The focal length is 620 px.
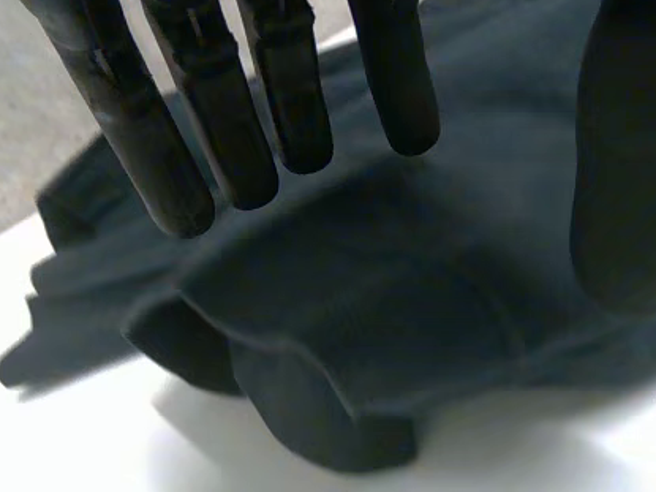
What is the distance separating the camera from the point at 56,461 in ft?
0.76

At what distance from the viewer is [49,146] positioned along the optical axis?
0.58 meters

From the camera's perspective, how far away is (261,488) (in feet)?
0.59

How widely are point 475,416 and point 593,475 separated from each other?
0.120ft

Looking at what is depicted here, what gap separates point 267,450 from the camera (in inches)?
7.51

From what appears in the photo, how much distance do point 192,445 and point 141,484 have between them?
1.9 centimetres

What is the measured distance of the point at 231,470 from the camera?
19.0 cm

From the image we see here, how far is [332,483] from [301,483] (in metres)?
0.01

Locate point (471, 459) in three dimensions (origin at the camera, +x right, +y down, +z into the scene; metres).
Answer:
(0.038, 0.056, 0.159)

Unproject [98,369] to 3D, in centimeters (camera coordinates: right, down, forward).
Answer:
(-9.9, 5.4, 27.4)

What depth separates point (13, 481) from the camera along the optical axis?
23.1 centimetres

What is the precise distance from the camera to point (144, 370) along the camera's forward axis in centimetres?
25.8

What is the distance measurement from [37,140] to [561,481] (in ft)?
1.83

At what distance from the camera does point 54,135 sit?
585mm

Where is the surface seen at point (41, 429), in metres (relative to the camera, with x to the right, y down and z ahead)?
(-0.114, 0.073, 0.253)

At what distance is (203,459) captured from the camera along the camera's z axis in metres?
0.20

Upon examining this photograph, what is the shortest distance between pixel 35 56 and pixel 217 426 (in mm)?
475
